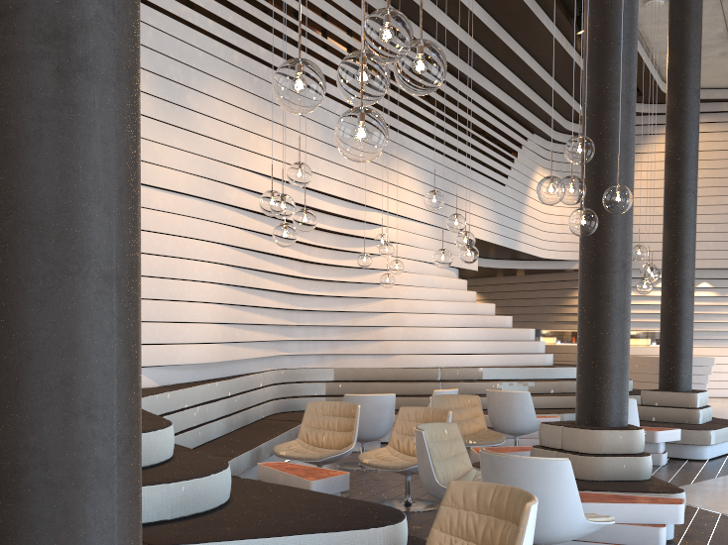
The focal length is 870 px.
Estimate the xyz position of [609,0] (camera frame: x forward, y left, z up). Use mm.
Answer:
(6398, -1723, 1894)

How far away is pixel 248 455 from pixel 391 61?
4.93 m

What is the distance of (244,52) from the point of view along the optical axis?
27.7 feet

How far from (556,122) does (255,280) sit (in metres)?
10.1

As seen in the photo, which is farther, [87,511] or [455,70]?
[455,70]

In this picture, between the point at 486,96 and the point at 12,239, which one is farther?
the point at 486,96

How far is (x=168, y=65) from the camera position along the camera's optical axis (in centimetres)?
736

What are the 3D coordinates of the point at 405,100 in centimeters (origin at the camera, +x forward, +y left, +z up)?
(1169, -53, 221)

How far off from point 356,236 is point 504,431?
3.04m

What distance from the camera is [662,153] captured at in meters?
18.0

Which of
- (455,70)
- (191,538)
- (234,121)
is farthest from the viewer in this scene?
(455,70)

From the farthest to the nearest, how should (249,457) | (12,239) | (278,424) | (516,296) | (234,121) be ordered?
(516,296), (278,424), (234,121), (249,457), (12,239)

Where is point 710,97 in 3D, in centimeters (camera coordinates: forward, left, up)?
(1745, -672, 336)

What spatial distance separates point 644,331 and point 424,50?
17497mm

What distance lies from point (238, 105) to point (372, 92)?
5.67m

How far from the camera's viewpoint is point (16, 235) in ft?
4.76

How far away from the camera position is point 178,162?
24.3 ft

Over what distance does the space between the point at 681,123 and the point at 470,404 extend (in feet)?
14.3

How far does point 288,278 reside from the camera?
9722mm

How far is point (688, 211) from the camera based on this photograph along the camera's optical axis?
10.3 meters

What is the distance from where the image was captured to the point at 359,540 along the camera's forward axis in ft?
11.8

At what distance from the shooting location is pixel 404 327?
11356 millimetres
